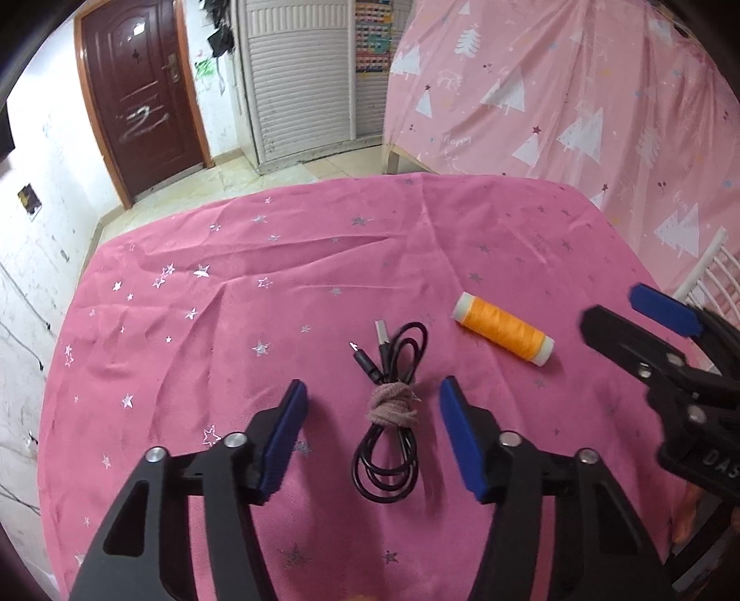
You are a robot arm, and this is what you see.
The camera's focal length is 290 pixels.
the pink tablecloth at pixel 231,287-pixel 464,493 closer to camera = Pixel 464,493.
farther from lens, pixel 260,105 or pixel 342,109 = Pixel 342,109.
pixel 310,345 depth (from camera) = 14.1 cm.
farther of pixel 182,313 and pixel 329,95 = Pixel 329,95.
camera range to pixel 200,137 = 167.2 cm.
